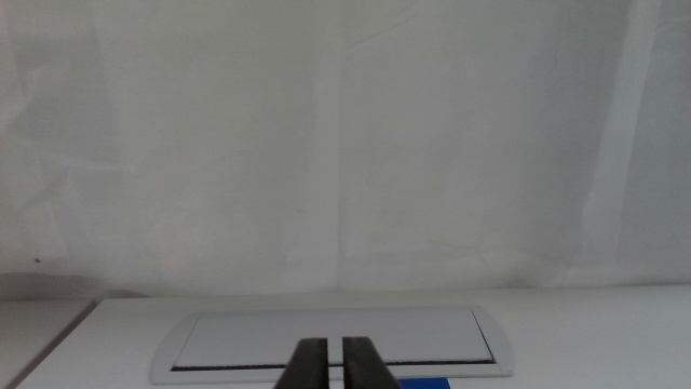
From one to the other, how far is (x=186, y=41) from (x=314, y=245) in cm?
25.7

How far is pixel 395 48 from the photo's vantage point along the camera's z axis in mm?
482

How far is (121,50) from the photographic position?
485 millimetres

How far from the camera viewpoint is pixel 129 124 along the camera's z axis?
1.689 ft

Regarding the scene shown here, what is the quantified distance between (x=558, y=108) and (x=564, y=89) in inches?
0.79

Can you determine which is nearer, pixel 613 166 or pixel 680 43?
pixel 680 43

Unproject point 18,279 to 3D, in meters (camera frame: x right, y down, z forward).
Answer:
(-0.397, 0.103, 0.597)

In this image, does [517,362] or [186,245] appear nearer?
[517,362]

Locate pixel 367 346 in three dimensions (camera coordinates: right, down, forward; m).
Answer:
(0.004, 0.029, 0.095)

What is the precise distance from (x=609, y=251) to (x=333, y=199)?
328mm

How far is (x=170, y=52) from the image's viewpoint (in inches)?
19.09

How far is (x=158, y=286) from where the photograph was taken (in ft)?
1.952

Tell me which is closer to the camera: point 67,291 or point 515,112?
point 515,112

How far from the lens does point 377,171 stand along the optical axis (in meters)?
0.532

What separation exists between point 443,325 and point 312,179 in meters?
0.205

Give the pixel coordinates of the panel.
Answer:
[335,335]

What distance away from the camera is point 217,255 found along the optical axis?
0.576 meters

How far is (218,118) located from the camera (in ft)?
1.673

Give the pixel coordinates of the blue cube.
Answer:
(427, 384)
